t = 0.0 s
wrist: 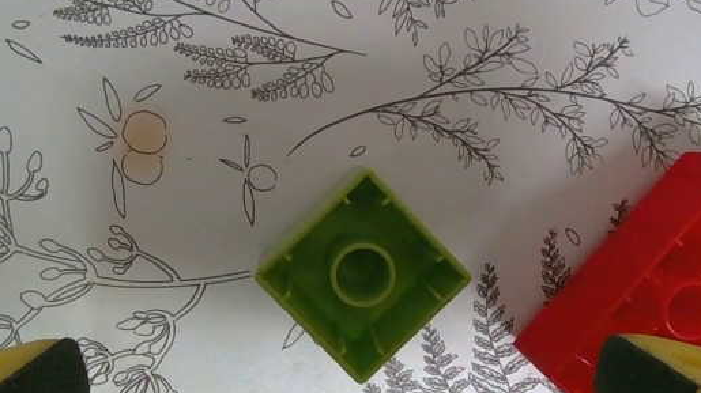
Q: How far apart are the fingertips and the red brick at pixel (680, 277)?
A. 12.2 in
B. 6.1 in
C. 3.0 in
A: C
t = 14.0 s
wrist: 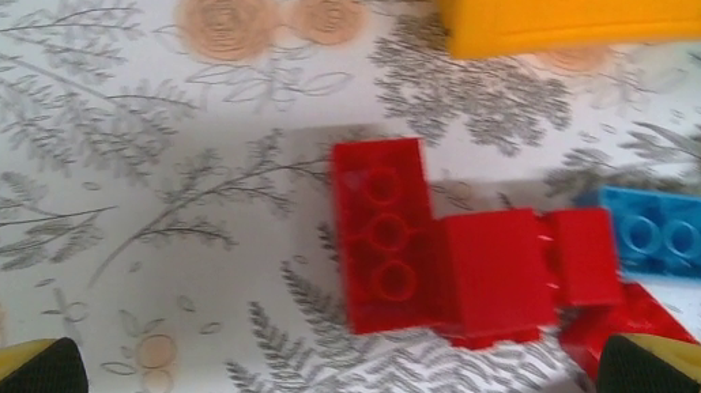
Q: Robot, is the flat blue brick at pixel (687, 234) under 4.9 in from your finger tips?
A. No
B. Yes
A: A
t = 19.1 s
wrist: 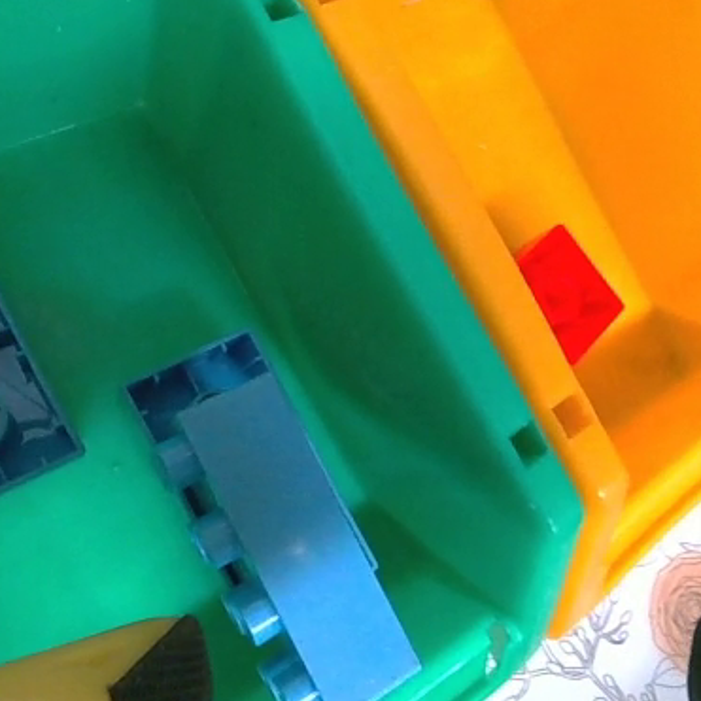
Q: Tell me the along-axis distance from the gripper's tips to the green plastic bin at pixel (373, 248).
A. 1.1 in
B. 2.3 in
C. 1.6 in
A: B
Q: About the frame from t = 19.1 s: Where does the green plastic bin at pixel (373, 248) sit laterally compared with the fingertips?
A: 0.5 in left
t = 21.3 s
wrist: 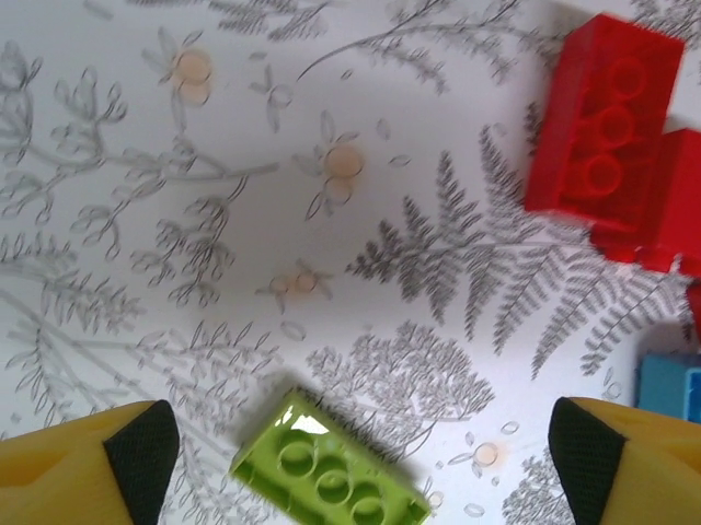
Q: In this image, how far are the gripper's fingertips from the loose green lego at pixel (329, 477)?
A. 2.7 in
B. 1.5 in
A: A
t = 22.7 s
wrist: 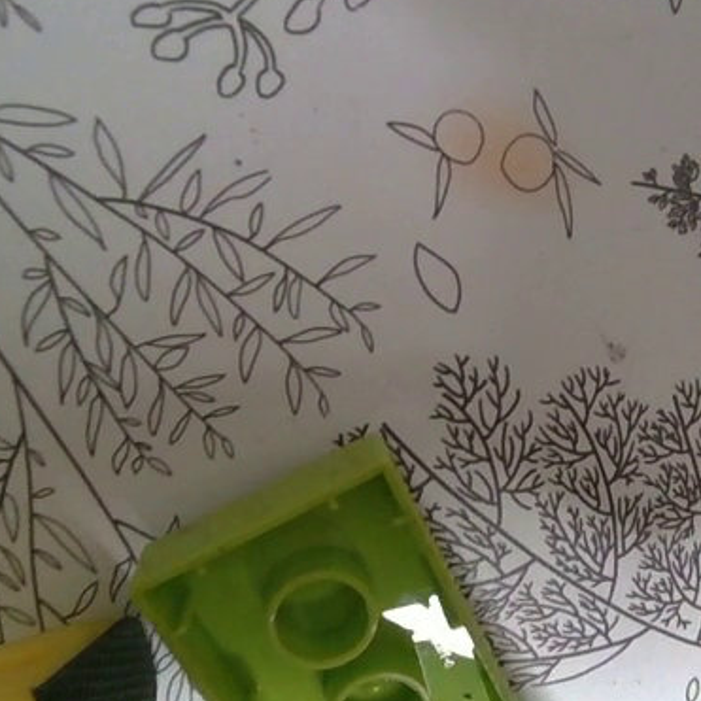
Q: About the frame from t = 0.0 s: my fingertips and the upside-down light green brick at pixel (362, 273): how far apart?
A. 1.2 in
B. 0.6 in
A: A
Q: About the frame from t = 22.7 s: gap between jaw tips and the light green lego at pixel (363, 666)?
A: 0.4 in
